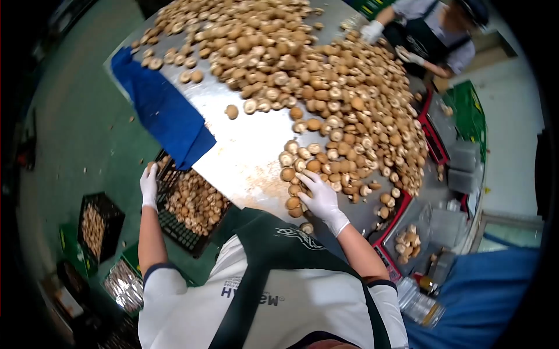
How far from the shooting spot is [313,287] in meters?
0.202

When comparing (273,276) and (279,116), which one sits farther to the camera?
(279,116)

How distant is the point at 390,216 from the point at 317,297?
56.3 centimetres

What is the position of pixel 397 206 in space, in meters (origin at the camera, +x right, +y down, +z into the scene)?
(0.454, 0.121, 0.556)

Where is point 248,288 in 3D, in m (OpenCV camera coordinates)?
(-0.034, 0.138, 0.184)

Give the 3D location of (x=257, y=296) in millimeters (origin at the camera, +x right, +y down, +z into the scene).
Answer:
(-24, 148, 181)

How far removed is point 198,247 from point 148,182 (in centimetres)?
50.5

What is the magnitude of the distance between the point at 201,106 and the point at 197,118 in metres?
0.040

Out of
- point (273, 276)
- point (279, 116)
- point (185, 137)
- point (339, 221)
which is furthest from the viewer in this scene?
point (279, 116)

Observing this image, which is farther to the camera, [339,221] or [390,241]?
[390,241]

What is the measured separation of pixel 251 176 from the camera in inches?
20.31

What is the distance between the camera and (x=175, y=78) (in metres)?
0.453

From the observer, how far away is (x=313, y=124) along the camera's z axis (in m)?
0.521

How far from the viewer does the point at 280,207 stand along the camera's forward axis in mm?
530

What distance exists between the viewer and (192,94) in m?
0.471

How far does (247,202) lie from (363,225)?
1.490 feet

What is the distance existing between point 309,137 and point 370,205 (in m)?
0.357

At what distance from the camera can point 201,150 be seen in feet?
1.592

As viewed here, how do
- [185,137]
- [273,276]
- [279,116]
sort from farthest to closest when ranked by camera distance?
[279,116] → [185,137] → [273,276]

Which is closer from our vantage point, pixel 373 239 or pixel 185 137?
pixel 185 137

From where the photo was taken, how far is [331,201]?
451 mm

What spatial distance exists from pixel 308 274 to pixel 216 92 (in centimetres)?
52.6

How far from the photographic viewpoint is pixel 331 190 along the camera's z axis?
46.3 centimetres
